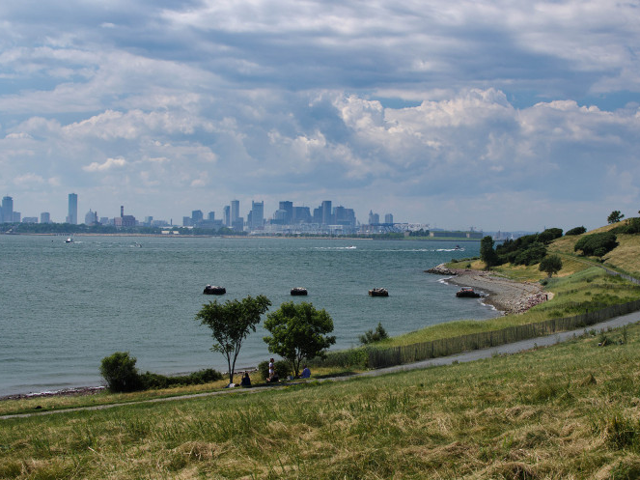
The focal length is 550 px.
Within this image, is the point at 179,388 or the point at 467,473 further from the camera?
the point at 179,388

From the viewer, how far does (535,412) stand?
10.8 meters

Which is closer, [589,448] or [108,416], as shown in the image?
[589,448]

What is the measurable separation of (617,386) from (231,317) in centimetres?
2550

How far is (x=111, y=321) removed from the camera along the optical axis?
63275 mm

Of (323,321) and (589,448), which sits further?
(323,321)

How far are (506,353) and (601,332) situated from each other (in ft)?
22.3

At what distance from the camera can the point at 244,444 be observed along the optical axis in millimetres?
10221

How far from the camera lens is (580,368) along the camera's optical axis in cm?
1752

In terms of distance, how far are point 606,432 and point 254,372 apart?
3122 cm

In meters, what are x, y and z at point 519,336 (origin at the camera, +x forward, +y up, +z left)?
(38.34, -6.86, -14.18)

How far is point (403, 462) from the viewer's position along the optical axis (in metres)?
8.58

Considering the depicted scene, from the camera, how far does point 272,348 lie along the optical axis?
3325cm

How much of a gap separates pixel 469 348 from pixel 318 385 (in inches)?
571

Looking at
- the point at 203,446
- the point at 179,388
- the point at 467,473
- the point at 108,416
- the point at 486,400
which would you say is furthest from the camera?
the point at 179,388

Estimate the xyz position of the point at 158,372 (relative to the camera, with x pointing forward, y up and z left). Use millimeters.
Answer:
(40054, -9640, 11721)

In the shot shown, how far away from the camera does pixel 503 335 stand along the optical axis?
37597 mm

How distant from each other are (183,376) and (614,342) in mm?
26078

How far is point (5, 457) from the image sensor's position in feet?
35.3

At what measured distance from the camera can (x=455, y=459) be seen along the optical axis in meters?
8.51

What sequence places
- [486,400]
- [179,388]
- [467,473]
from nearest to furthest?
1. [467,473]
2. [486,400]
3. [179,388]

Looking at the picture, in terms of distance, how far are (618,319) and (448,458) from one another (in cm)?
4201

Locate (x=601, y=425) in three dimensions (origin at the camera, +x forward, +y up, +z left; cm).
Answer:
(872, -301, -457)
